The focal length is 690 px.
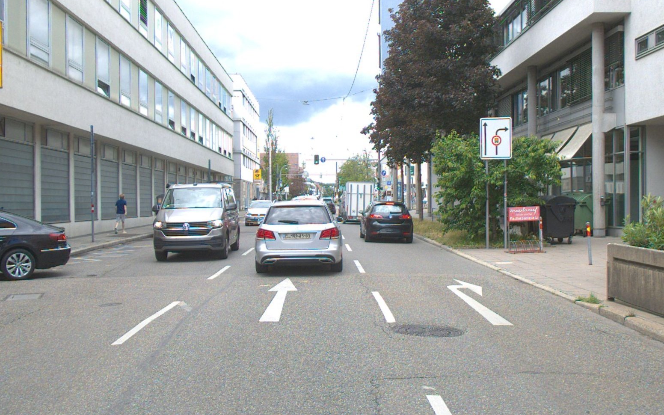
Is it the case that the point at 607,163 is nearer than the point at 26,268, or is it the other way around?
the point at 26,268

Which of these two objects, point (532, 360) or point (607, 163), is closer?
point (532, 360)

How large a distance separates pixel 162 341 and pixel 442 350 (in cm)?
299

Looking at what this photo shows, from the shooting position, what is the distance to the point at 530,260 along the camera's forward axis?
1682 cm

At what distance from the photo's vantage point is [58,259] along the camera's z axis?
14.6 m

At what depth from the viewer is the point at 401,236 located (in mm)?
24220

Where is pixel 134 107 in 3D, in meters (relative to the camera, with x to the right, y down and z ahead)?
(-9.81, -4.72, 34.32)

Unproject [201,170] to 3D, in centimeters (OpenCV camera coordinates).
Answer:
(-1097, -294, 5831)

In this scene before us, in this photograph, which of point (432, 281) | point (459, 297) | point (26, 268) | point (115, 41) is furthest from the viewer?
point (115, 41)

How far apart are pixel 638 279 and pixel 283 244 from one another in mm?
6651

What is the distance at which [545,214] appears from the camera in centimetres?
2129

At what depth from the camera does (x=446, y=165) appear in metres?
21.6

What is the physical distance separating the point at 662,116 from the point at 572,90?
23.7 ft

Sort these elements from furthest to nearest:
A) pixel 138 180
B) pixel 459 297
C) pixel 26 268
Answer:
1. pixel 138 180
2. pixel 26 268
3. pixel 459 297

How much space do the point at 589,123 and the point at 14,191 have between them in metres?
20.3

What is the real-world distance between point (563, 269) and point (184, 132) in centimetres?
3649

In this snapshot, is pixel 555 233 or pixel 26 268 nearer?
pixel 26 268

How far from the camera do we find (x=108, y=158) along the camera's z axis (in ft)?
107

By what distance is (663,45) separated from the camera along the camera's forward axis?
20.5 m

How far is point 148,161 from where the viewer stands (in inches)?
1594

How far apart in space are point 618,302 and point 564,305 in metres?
0.75

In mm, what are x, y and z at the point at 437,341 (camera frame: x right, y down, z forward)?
(1140, 1380, 7494)

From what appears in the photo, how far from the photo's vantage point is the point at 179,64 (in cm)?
4533
